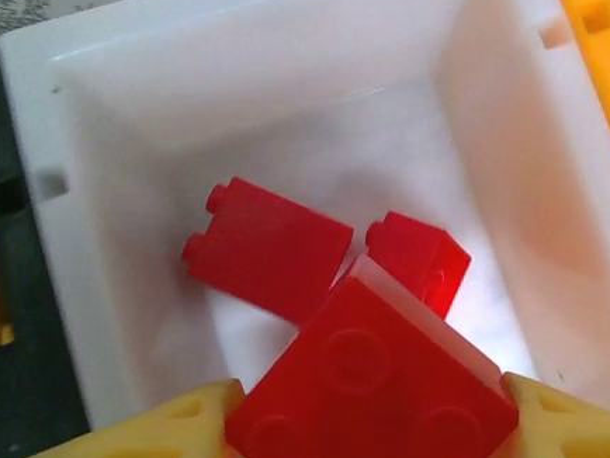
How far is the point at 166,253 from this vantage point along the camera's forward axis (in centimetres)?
15.7

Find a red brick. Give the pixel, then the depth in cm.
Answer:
[373, 405], 7.7 cm

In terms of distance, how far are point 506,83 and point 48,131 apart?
0.348 ft

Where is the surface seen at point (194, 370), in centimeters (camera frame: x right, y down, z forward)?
(-2.9, 3.8, 15.1)

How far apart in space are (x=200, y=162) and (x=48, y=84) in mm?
74

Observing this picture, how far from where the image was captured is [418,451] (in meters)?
0.08

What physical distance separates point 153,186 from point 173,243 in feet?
0.06

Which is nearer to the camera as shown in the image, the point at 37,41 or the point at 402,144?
the point at 37,41

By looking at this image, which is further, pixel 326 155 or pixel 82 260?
pixel 326 155

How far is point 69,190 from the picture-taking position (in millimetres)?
116

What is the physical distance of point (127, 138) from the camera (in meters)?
0.15

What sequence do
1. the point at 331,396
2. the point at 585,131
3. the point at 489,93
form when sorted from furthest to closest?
1. the point at 489,93
2. the point at 585,131
3. the point at 331,396

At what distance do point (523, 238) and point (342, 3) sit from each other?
0.08 metres

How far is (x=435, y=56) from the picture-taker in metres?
0.17

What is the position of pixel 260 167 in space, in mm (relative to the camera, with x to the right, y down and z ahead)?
(-15, -21, 191)

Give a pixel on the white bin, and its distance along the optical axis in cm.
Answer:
[255, 27], 12.6 cm

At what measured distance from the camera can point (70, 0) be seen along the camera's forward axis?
206 millimetres

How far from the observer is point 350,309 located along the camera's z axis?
78 millimetres

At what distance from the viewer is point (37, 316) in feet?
0.38
